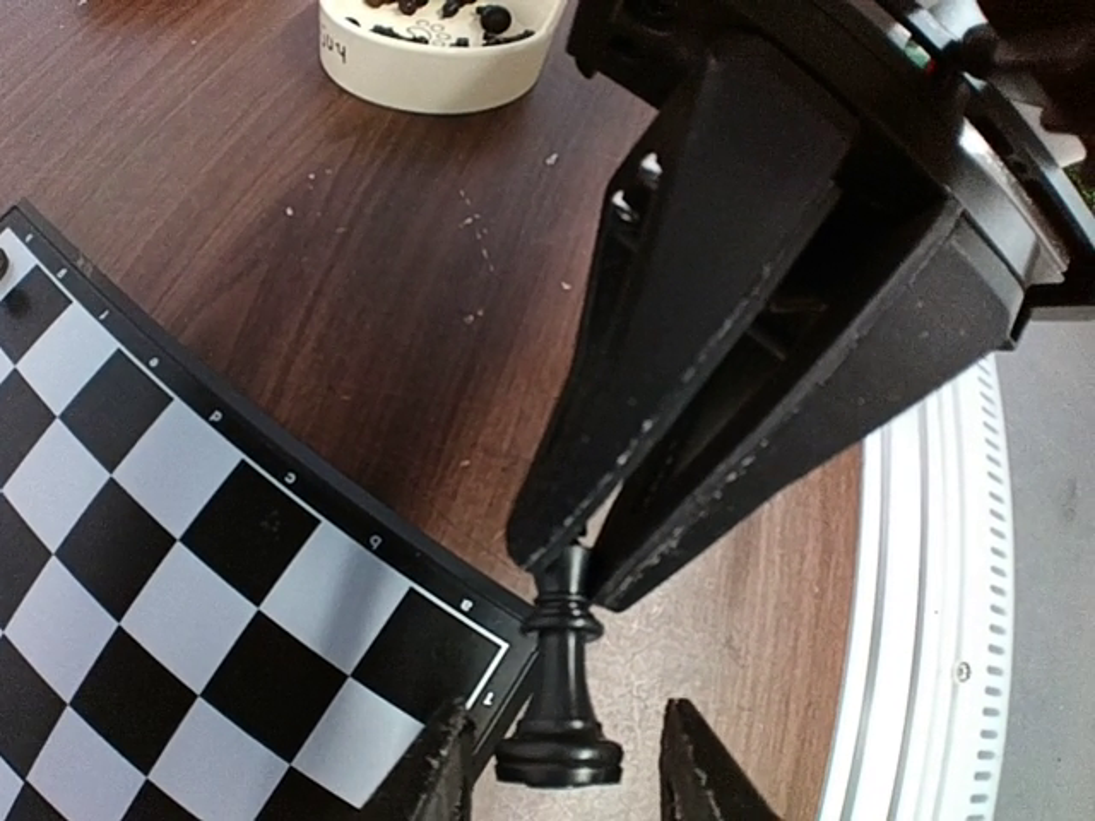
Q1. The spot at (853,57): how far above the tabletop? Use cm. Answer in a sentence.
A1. Measured up from the tabletop, the spot at (853,57) is at 16.0 cm.

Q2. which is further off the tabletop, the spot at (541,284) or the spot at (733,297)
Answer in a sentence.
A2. Of the spot at (541,284) and the spot at (733,297), the spot at (733,297) is higher.

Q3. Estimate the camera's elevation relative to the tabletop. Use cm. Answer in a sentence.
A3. The camera is 18.3 cm above the tabletop.

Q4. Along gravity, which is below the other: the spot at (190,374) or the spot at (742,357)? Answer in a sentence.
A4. The one that's lower is the spot at (190,374).

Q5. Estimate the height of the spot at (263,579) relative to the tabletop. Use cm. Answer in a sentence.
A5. Measured up from the tabletop, the spot at (263,579) is at 1.7 cm.

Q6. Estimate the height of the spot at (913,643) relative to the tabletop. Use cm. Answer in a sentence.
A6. Measured up from the tabletop, the spot at (913,643) is at 0.0 cm.

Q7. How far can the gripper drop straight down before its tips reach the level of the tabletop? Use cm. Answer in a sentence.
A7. The fingertips are 8.1 cm off the tabletop.

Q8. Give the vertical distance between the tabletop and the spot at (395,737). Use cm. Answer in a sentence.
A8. Measured up from the tabletop, the spot at (395,737) is at 1.6 cm.

